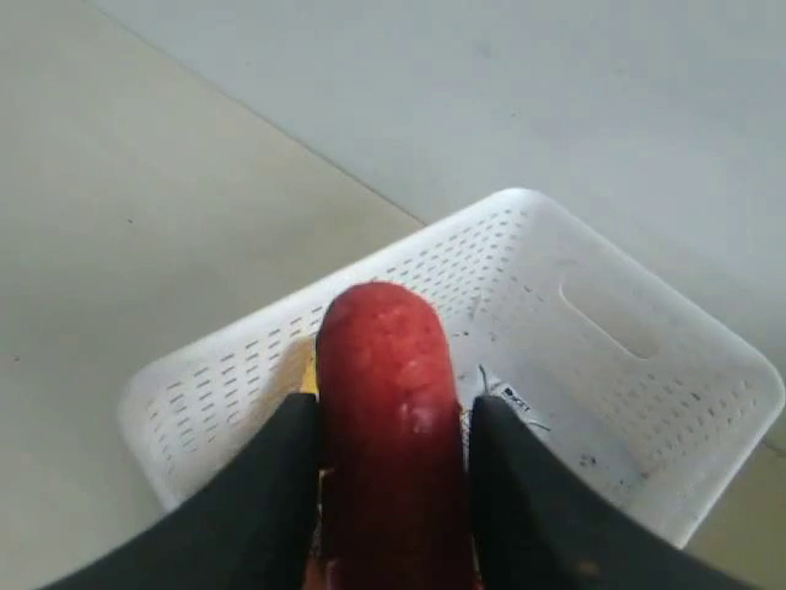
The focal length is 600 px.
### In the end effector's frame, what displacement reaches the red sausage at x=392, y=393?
0.1cm left / 1.9cm up / 1.4cm back

